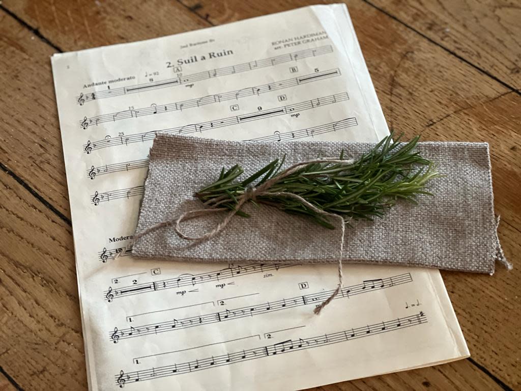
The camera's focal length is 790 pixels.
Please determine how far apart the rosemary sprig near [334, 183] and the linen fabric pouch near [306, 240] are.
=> ~3.9 cm
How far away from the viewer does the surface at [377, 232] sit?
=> ~48.2 cm
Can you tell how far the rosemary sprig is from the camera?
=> ~48.0 cm
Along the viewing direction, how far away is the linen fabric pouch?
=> ~48.3 cm
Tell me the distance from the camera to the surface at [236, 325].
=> ~47.3 cm
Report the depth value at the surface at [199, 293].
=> ~48.0 cm
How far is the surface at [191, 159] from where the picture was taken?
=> ~50.3 cm
